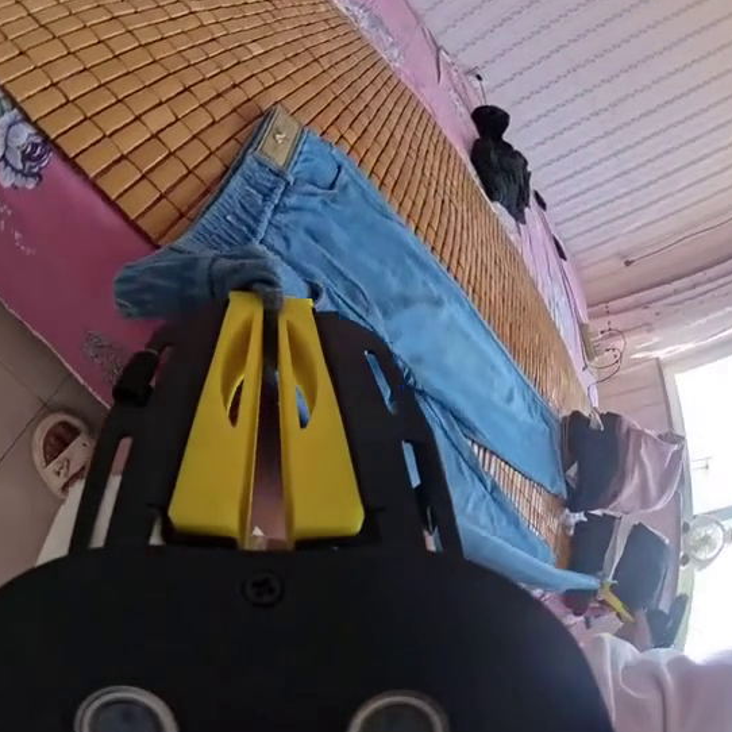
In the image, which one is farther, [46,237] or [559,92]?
[559,92]

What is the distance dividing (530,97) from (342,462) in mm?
2312

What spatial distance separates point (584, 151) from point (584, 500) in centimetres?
186.7

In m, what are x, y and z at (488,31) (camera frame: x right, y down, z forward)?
(0.737, -1.606, 1.407)

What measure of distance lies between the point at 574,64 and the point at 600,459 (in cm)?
184.7

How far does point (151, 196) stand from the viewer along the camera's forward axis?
25.6 cm

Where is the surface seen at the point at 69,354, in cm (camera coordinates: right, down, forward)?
(-37.8, 0.1, 39.1)

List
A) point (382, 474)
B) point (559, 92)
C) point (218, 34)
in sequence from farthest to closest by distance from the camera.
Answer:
1. point (559, 92)
2. point (218, 34)
3. point (382, 474)

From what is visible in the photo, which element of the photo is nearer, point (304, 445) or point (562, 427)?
point (304, 445)

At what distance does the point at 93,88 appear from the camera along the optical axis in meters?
0.21

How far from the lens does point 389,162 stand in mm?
599

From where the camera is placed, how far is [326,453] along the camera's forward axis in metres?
0.08

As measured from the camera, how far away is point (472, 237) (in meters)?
0.83

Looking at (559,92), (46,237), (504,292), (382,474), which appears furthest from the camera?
(559,92)

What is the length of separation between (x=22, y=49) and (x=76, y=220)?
0.18 meters

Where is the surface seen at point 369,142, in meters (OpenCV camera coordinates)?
(0.019, -0.368, 0.564)

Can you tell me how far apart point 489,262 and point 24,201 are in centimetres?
90.0

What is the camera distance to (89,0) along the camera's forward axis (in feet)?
0.64

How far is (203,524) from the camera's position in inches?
2.43

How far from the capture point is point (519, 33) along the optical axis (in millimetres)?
1375

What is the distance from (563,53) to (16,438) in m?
2.55

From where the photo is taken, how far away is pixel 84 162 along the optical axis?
8.19 inches

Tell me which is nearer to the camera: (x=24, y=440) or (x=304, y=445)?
(x=304, y=445)
